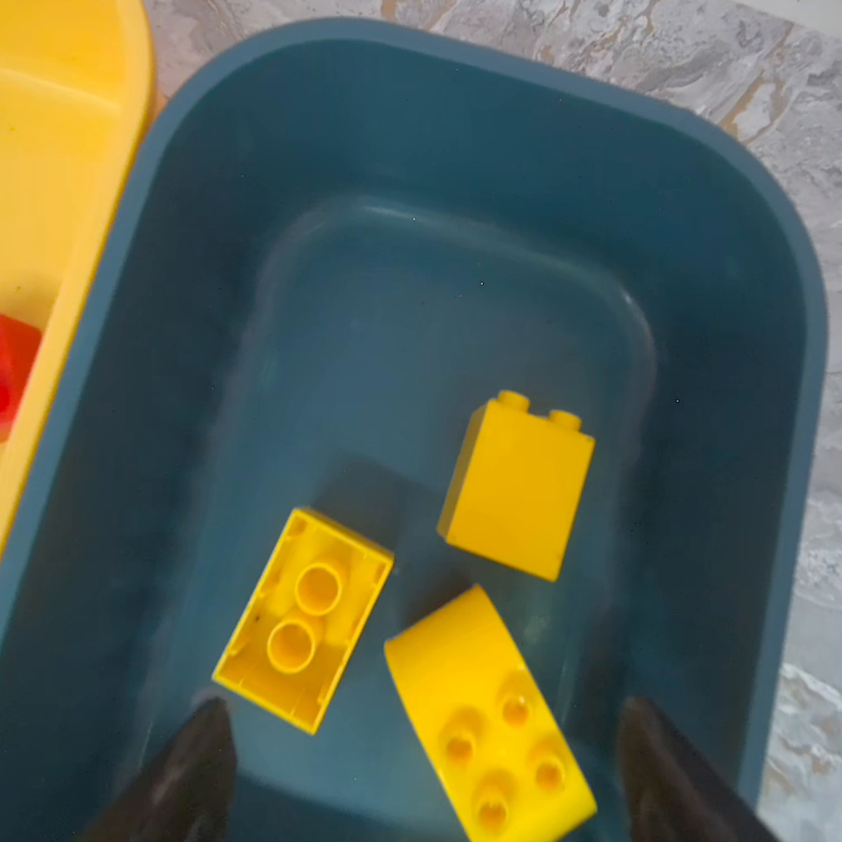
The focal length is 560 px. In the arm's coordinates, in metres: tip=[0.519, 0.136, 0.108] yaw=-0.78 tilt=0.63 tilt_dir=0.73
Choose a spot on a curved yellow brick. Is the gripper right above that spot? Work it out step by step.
Curved yellow brick: at (487, 719)
Spot straight below the gripper: (407, 648)
Error right in the image ~ 0.020 m
Error up in the image ~ -0.014 m
Image right, in the arm's axes = (cos(yaw), sin(yaw)) = (cos(-0.78), sin(-0.78)) = (0.711, -0.703)
Image up, in the arm's axes = (-sin(yaw), cos(yaw)) = (0.703, 0.711)
Move = error right * image right + error up * image up = 0.020 * (0.711, -0.703) + (-0.014) * (0.703, 0.711) = (0.004, -0.024) m
Target = tip + move = (0.519, 0.136) + (0.004, -0.024) = (0.523, 0.112) m
Distance to move = sqrt(0.004**2 + (-0.024)**2) = 0.024 m
Lined up (within 0.02 m)? 0.024 >= 0.02, so no
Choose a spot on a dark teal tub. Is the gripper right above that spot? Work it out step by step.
Dark teal tub: at (398, 96)
Spot straight below the gripper: (407, 648)
Error right in the image ~ -0.003 m
Error up in the image ~ 0.132 m
Image right, in the arm's axes = (cos(yaw), sin(yaw)) = (cos(-0.78), sin(-0.78)) = (0.711, -0.703)
Image up, in the arm's axes = (-sin(yaw), cos(yaw)) = (0.703, 0.711)
Move = error right * image right + error up * image up = -0.003 * (0.711, -0.703) + 0.132 * (0.703, 0.711) = (0.091, 0.096) m
Target = tip + move = (0.519, 0.136) + (0.091, 0.096) = (0.610, 0.232) m
Distance to move = sqrt(0.091**2 + 0.096**2) = 0.132 m
Lined up (within 0.02 m)? 0.132 >= 0.02, so no
